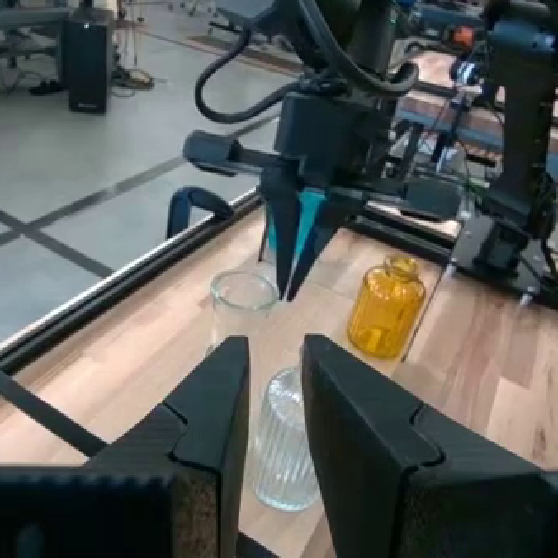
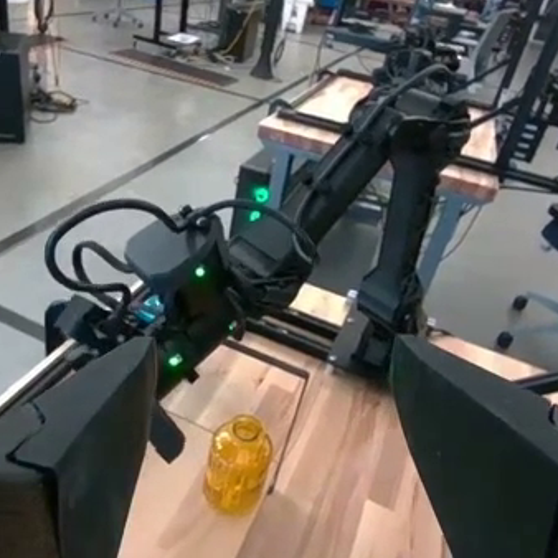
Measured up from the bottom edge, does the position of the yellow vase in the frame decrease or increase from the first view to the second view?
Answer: Decrease.
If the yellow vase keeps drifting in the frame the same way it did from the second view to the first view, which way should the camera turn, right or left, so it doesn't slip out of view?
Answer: Right.
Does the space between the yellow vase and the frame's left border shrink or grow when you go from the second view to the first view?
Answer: Grow.
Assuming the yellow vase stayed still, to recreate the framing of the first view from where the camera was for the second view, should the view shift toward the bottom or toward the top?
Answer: Toward the bottom.
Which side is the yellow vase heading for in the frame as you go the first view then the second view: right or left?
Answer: Left.
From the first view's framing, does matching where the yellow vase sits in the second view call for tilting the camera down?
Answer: No.
